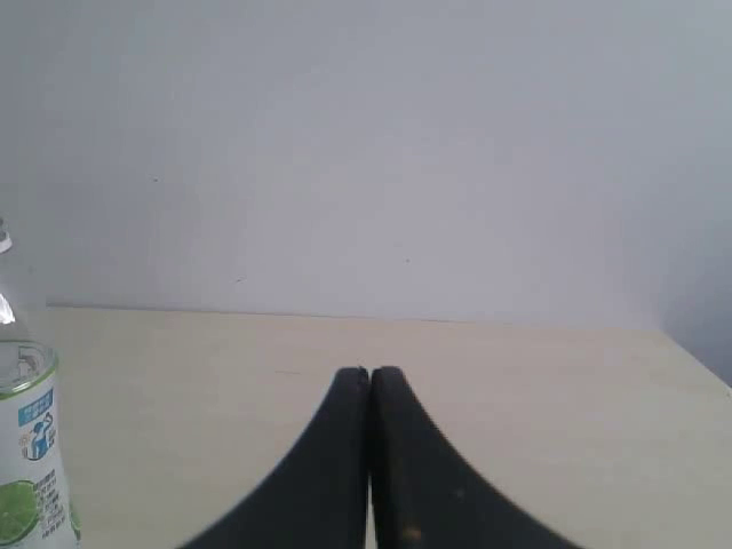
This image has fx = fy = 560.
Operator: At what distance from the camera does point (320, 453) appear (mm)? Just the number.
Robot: 80
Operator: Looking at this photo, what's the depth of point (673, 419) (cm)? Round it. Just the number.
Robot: 55
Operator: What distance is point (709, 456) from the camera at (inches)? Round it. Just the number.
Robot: 20
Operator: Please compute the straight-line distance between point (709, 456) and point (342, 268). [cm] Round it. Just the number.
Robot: 43
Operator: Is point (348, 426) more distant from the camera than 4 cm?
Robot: yes
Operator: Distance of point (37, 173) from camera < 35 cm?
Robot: no
